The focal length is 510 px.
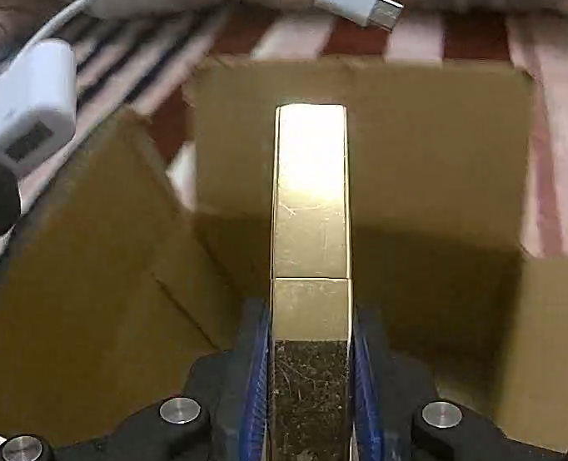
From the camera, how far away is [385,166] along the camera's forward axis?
0.654 ft

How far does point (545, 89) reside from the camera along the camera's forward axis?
41.8 cm

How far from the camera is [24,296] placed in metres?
0.156

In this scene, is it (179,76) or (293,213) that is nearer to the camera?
(293,213)

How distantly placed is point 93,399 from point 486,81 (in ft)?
0.658

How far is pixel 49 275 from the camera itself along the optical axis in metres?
0.166

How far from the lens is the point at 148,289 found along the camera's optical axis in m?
0.220

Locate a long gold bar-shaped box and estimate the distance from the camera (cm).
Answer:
[311, 251], 11.4 cm

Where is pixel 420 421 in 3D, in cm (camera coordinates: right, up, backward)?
(2.2, -3.1, -7.7)

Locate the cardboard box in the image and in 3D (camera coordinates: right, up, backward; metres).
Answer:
(103, 285), at (-0.071, -0.022, -0.194)

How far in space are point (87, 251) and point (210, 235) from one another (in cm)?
7.9

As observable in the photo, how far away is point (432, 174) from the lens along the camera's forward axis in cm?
19.3

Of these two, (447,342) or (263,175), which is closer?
(263,175)

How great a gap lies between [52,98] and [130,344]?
0.468 ft

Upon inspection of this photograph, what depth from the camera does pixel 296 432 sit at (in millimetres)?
105

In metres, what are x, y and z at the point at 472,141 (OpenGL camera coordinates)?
(0.072, 0.033, -0.184)

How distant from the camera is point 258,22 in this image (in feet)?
2.030

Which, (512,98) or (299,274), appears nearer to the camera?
(299,274)

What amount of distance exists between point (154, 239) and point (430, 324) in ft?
0.465
